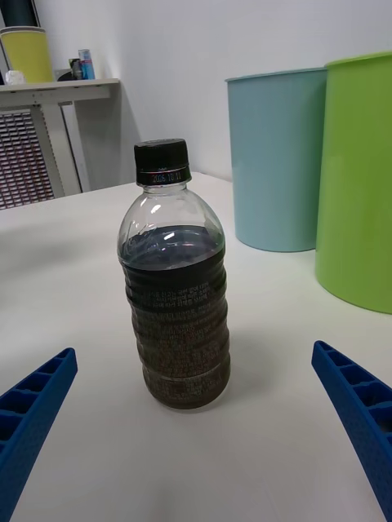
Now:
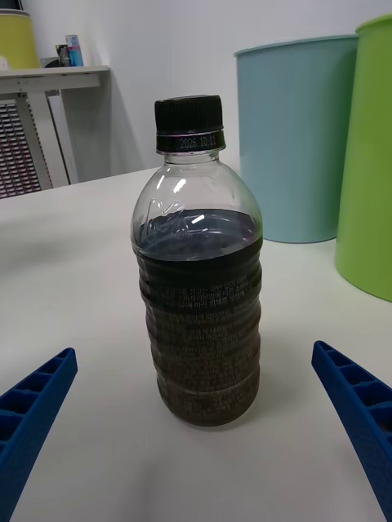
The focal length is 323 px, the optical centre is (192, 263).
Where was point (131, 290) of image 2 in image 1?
hidden
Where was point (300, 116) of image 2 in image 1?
[282, 137]
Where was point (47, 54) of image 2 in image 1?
[61, 66]
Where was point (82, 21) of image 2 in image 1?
[94, 36]
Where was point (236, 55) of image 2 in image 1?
[227, 81]
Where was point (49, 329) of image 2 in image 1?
[54, 327]
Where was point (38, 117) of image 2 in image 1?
[52, 126]
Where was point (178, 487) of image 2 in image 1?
[154, 455]
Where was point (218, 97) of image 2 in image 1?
[184, 141]
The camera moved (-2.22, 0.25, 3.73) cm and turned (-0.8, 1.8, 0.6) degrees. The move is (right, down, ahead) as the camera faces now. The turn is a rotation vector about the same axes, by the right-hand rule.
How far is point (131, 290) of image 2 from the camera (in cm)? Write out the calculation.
In image 1: hidden, so can't triangulate
Estimated depth ≈ 34.6 cm
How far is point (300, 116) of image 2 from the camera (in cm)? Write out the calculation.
In image 1: (282, 137)
Lens distortion: small
Corrected for the turn = (282, 137) rotated by (0.8, -1.8, -0.6) degrees = (270, 132)
Shift in x = 270 - 300 = -30 px
Pixels from centre = 270 - 192 = 78 px
Depth = (focal length · move right - pixels from centre · move ahead) / shift = (323 · (-2.22) - 78 · 3.73) / (-30) = (-717.06 - 290.94) / (-30) = -1008 / (-30) = 33.6 cm
